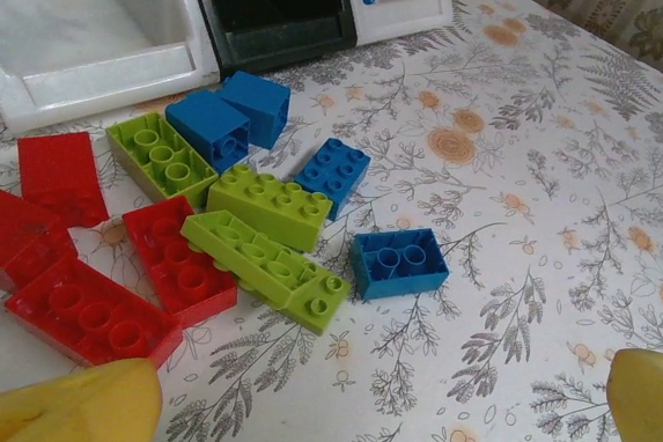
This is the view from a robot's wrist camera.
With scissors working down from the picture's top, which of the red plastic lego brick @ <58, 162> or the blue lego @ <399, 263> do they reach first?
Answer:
the red plastic lego brick
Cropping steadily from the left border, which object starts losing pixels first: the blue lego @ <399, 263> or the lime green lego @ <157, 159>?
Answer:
the lime green lego
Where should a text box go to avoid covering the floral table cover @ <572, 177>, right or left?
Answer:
left
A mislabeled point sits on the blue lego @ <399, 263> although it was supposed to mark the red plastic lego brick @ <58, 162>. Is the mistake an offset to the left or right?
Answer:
right
